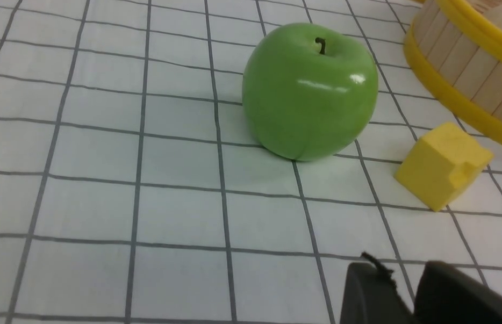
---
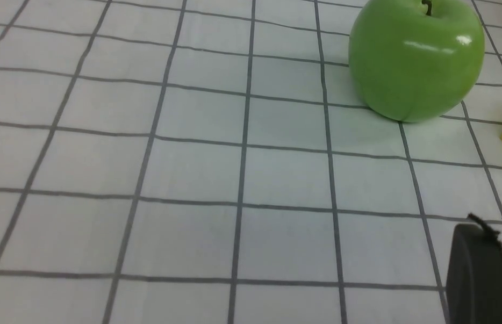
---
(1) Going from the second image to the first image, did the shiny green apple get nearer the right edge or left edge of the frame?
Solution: Left edge.
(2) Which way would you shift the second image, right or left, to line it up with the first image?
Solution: Left.
